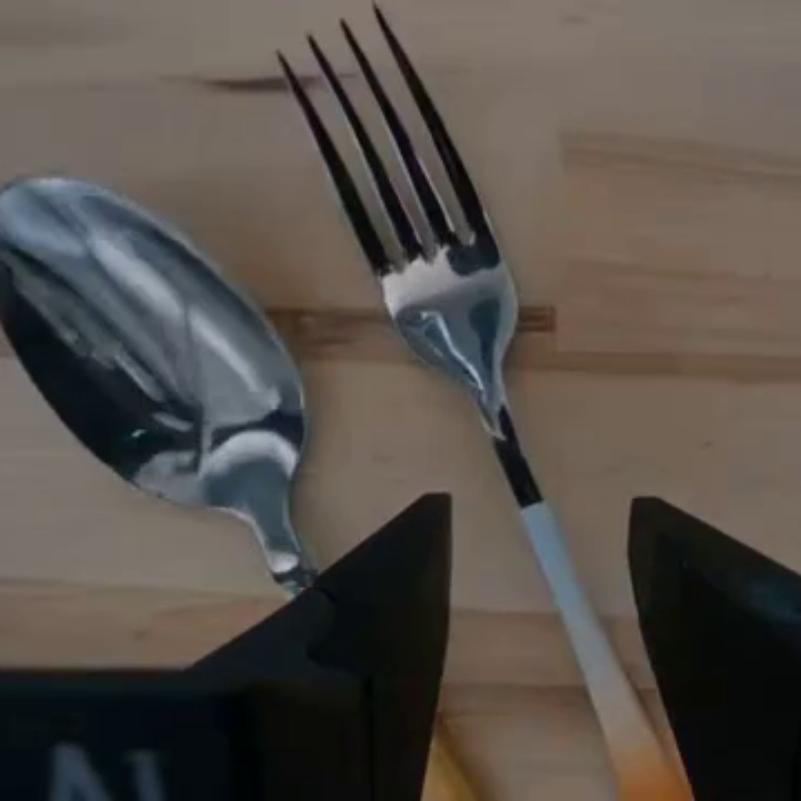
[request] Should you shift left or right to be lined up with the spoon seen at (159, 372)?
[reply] left
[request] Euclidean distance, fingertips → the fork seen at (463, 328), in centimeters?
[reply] 3.6
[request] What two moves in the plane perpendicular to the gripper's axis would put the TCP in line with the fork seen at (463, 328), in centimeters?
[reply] left 1.3, then up 2.7
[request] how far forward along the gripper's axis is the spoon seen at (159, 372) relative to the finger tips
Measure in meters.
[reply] 0.008
